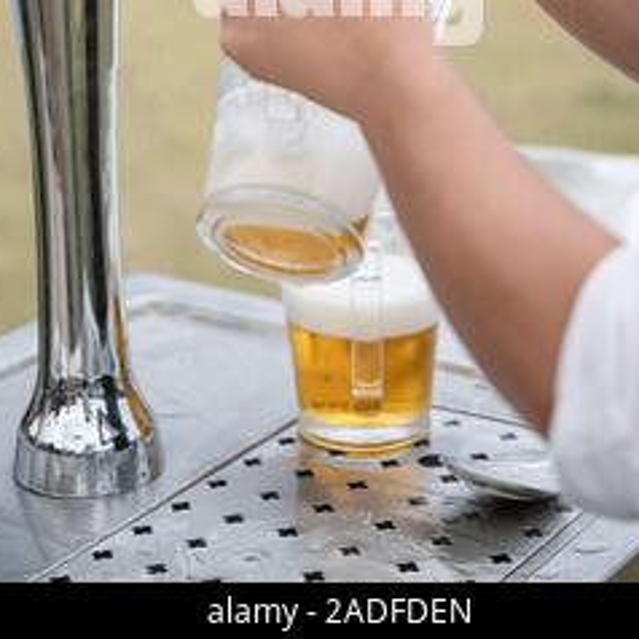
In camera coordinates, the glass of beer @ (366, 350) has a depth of 5 feet.
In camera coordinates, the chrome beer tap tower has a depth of 5 feet.
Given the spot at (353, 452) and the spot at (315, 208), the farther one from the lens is the spot at (353, 452).
